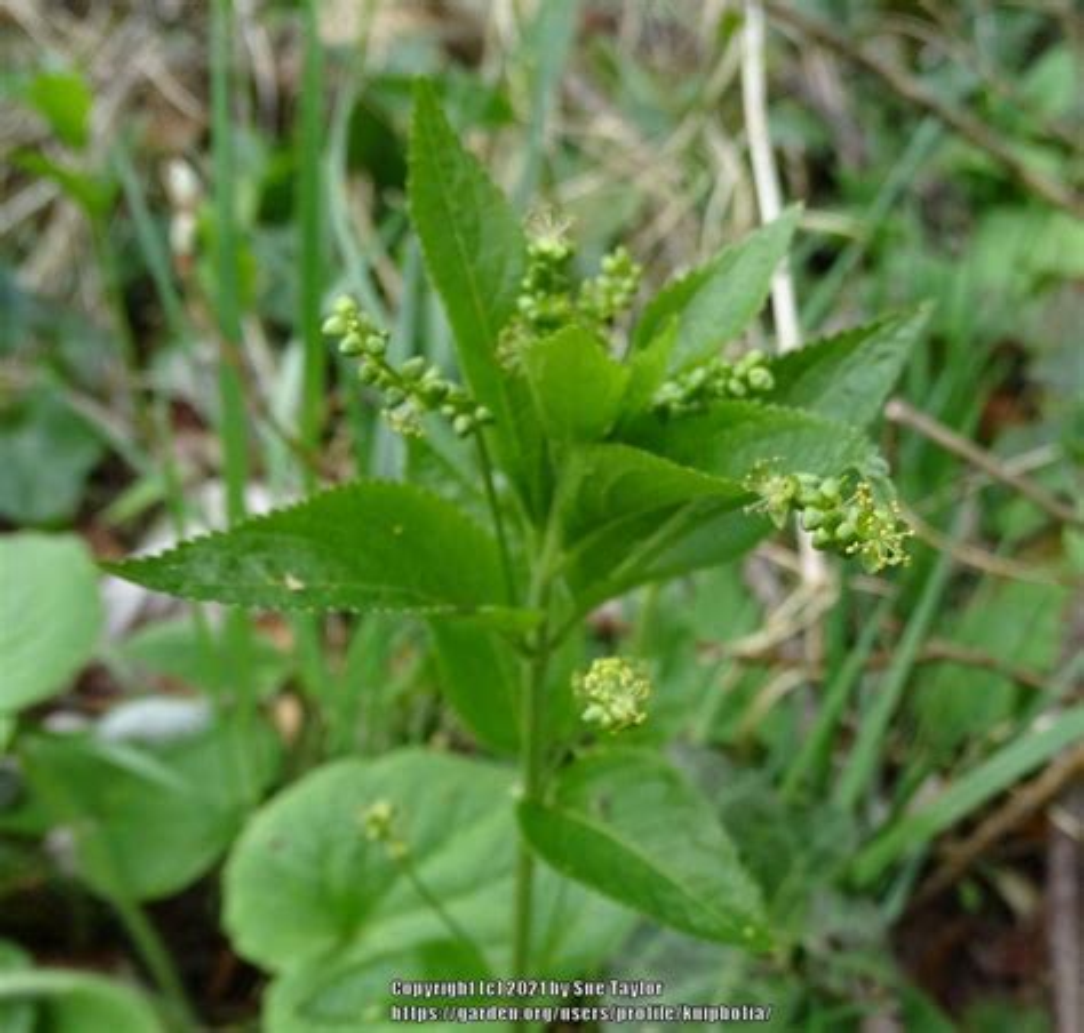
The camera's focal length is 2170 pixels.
How far would I have to move to get from the plant stalk at column 536, row 737 to the serrated green leaf at column 472, row 270 in a straight line? roughly 9.1 cm
Estimate depth: the flower cluster at column 401, row 380. Depth: 35.6 cm.
Going by depth from the camera, is the point at column 5, row 814 the nearer one relative to the serrated green leaf at column 472, row 270? Answer yes or no. no
What's the distance from my viewpoint to the plant stalk at column 536, row 737? That's 40.7 cm.
Can you tell how far the leaf with toothed edge at column 341, row 558 is from the camera? Roughly 36.5 cm from the viewpoint.
